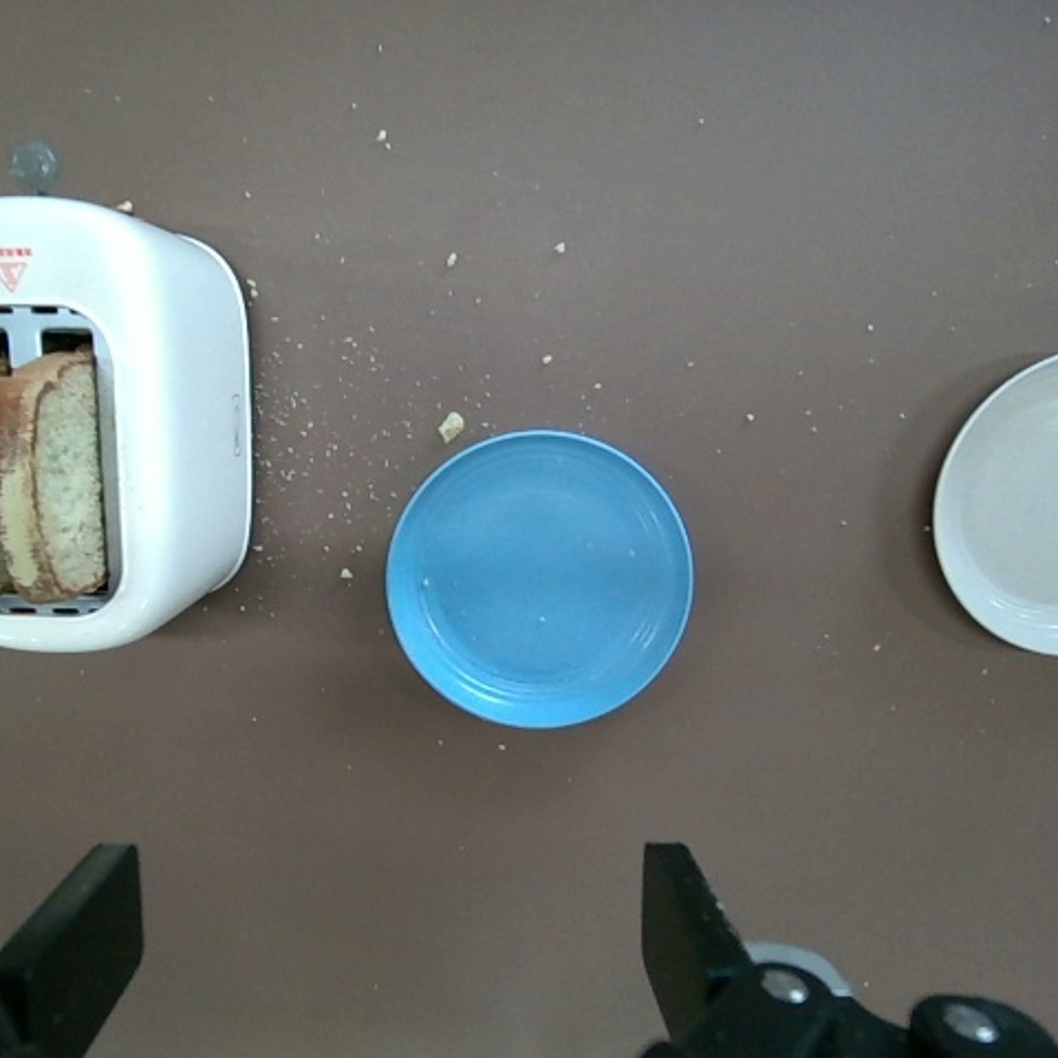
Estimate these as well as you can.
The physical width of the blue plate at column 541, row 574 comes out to 19.7 cm.
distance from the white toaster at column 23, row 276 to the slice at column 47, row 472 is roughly 10.3 cm
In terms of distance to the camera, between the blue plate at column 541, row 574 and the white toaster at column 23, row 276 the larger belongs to the blue plate.
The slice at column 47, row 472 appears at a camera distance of 36.0 cm.
